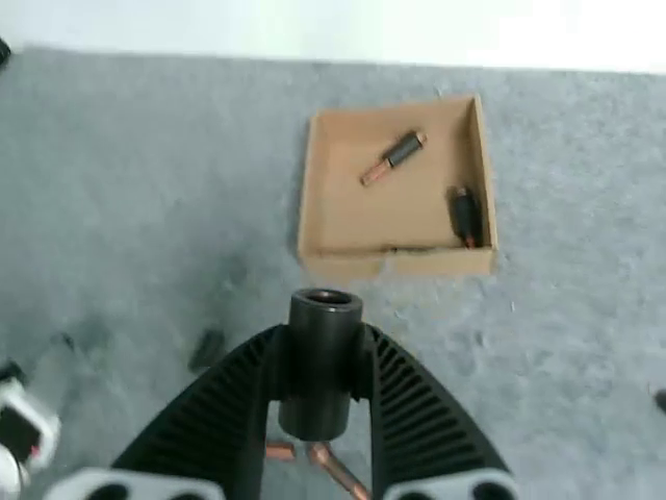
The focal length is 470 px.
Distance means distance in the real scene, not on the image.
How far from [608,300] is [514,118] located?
190mm

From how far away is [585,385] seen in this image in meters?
0.331

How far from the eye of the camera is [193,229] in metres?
0.458

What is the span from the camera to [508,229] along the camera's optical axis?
0.394m

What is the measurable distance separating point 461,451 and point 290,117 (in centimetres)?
46.1

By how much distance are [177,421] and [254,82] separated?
506 mm

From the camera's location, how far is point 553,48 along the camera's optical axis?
44.4 cm

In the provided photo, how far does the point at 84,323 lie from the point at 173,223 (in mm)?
121

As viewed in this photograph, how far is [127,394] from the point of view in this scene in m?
0.395

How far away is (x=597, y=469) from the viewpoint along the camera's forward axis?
1.007 feet

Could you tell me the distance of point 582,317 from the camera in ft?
1.153

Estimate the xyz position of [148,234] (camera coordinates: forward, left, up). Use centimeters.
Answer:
(46.6, 19.5, 1.5)

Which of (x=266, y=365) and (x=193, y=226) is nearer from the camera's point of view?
(x=266, y=365)

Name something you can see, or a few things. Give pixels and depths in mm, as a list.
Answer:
- black sleeve (322,380): 121 mm

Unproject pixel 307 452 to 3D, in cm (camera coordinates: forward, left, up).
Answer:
(33.7, 2.7, -14.4)

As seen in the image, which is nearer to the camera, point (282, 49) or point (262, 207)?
point (262, 207)

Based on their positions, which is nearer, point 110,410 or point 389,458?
point 389,458

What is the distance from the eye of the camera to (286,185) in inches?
18.15
